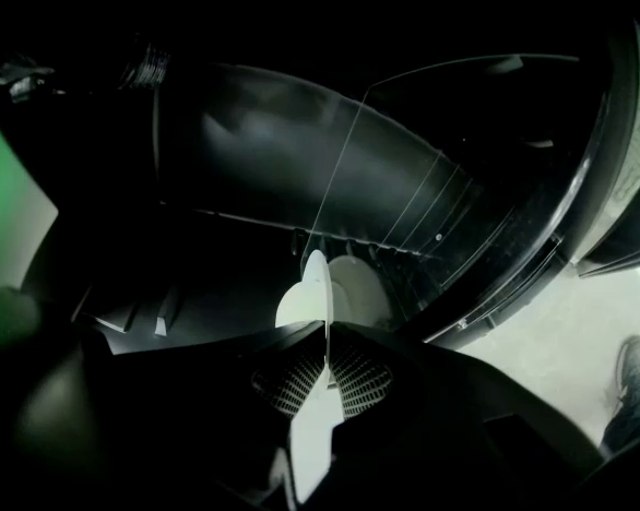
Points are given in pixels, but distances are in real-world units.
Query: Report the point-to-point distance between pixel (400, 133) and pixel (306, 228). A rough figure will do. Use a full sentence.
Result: The real-world distance between pixel (400, 133) and pixel (306, 228) is approximately 28 centimetres.
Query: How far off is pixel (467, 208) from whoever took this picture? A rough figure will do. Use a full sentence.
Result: The distance between the lens and pixel (467, 208) is 37 centimetres.
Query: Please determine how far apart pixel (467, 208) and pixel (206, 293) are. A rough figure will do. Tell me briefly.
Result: Straight-line distance, pixel (467, 208) to pixel (206, 293): 65 centimetres.
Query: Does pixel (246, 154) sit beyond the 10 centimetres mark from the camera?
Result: yes
